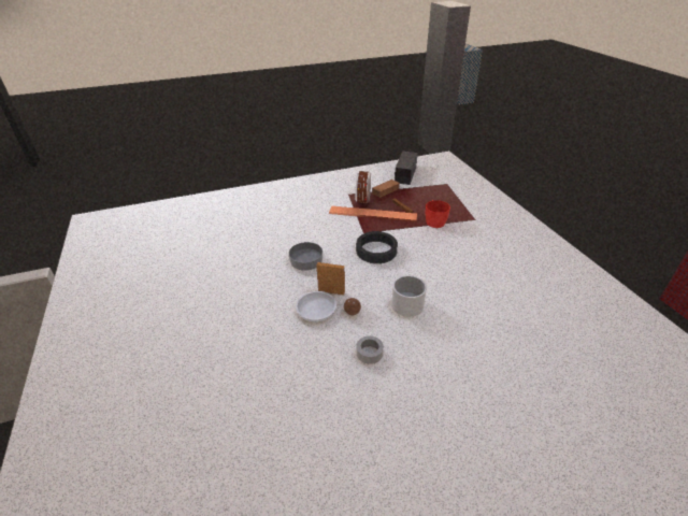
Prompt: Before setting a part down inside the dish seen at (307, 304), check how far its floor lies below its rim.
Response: 1 cm.

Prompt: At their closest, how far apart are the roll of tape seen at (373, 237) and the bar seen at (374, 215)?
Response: 9 cm.

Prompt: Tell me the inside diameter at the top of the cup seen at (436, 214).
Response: 6 cm.

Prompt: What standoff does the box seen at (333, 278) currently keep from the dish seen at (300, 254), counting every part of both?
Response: 6 cm.

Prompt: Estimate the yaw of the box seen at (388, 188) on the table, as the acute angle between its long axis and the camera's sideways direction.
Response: 40°.

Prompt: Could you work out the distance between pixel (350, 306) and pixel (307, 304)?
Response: 10 cm.

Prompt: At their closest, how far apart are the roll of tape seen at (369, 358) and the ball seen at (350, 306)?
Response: 6 cm.

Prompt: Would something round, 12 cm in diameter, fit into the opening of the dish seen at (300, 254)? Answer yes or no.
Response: No.

